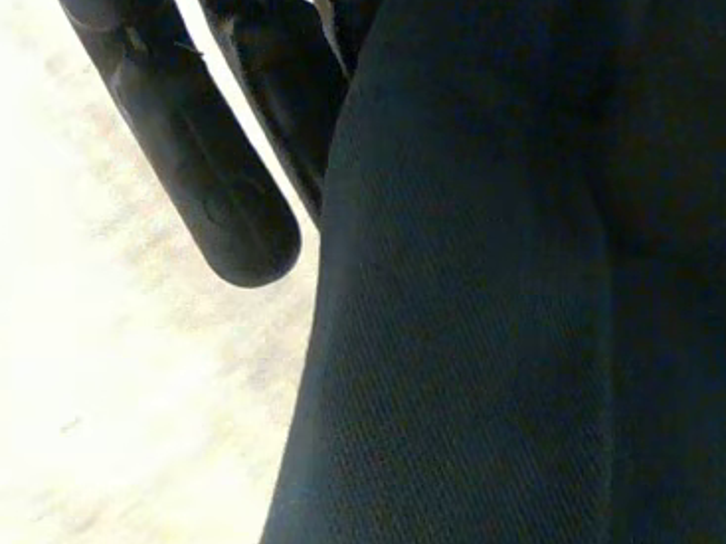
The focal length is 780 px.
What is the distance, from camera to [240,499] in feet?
1.816

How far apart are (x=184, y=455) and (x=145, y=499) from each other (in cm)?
3.7

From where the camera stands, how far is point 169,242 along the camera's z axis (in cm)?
57.4

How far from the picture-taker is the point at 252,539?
21.68 inches

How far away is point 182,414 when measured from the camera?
55.6 centimetres

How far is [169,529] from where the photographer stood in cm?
54.3

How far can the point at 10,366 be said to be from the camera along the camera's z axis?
54.5 cm

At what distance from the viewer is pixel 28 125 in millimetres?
571

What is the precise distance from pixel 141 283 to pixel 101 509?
153 mm

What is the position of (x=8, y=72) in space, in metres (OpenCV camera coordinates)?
(-0.246, -0.140, 0.575)

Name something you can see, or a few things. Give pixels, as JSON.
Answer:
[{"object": "shorts", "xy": [614, 444]}]

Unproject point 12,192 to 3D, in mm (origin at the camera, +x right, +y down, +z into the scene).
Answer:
(-238, -54, 562)

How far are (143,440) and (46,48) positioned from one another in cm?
28.7

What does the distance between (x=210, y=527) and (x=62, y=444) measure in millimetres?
113

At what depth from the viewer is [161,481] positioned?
54.8cm
